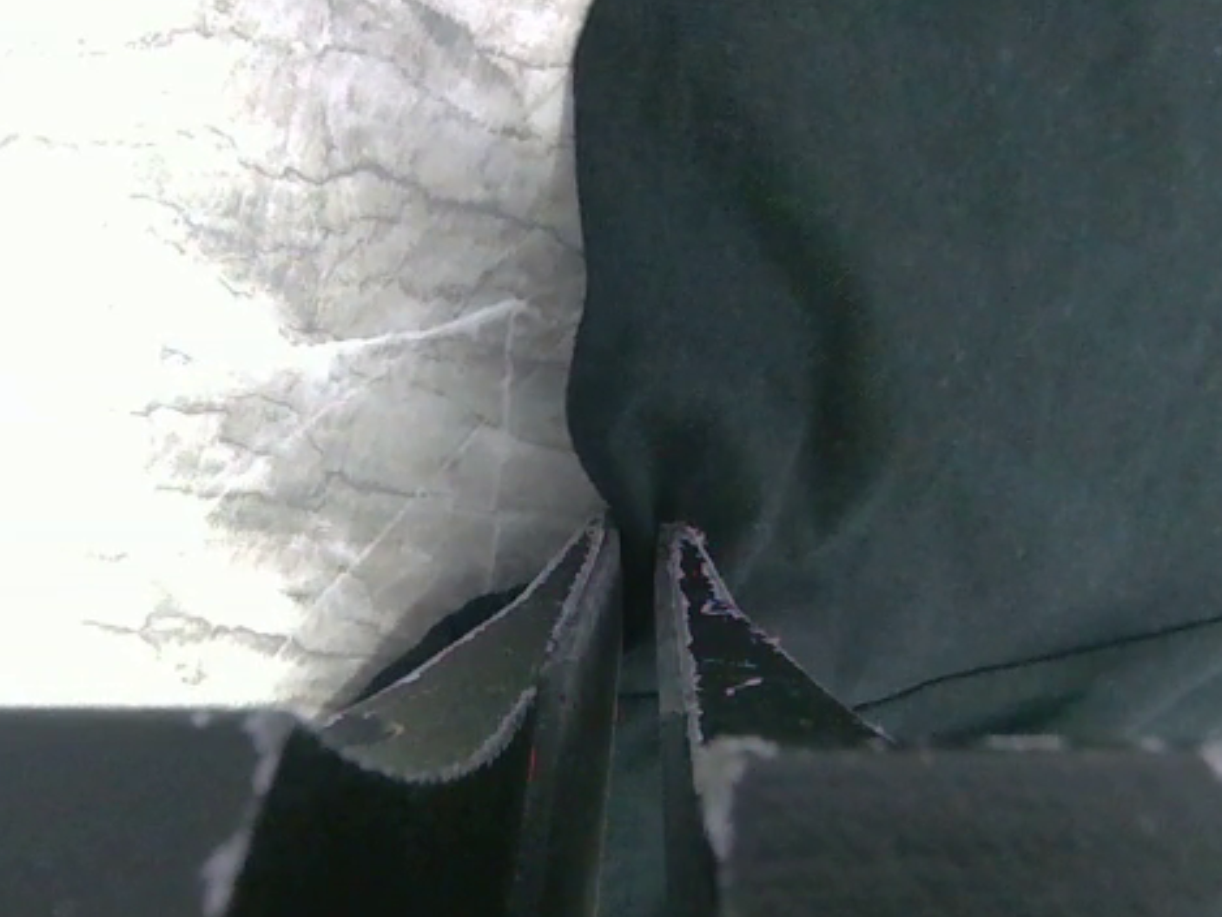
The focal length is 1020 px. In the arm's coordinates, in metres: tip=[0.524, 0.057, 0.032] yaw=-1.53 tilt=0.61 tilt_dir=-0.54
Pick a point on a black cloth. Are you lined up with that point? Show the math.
Black cloth: pixel (1051, 144)
Going straight down, the gripper lands at: (615, 512)
Offset right in the picture ≈ 0.073 m
Offset up in the picture ≈ 0.053 m
Picture right, in the arm's axes = (cos(yaw), sin(yaw)) = (cos(-1.53), sin(-1.53)) = (0.041, -0.999)
Picture up, in the arm's axes = (-sin(yaw), cos(yaw)) = (0.999, 0.041)
Move = offset right × picture right + offset up × picture up = 0.073 × (0.041, -0.999) + 0.053 × (0.999, 0.041) = (0.056, -0.071) m
Goal = tip + move = (0.524, 0.057) + (0.056, -0.071) = (0.580, -0.014) m
Distance to move = √(0.056² + (-0.071)²) = 0.090 m
Lined up (within 0.02 m)? 0.090 ≥ 0.02, so no
